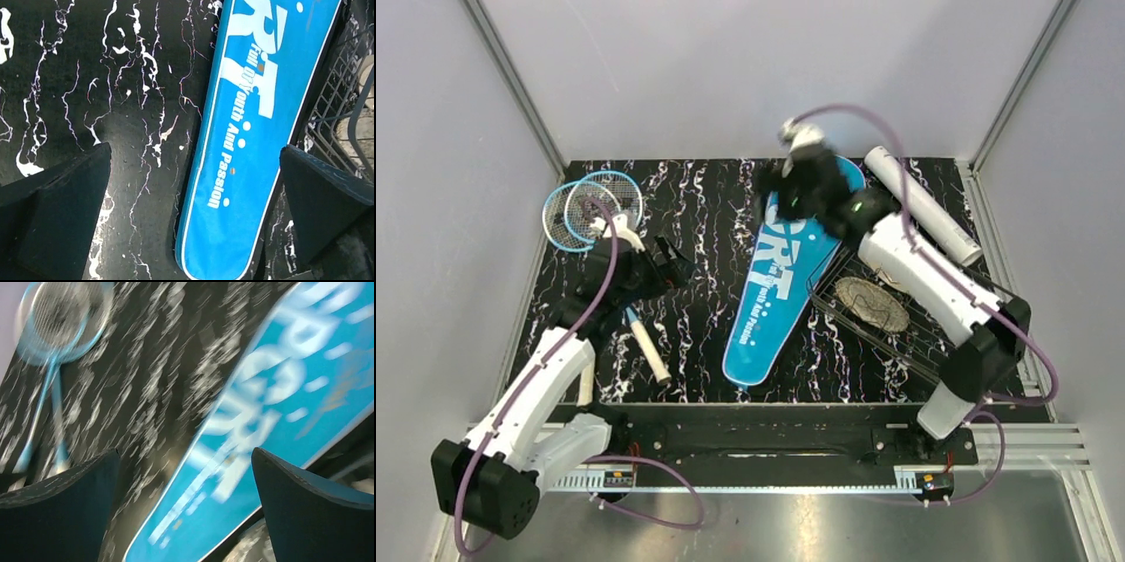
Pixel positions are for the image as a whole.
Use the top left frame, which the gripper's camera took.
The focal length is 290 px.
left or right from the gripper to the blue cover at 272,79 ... right
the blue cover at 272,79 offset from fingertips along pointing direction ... 225 millimetres
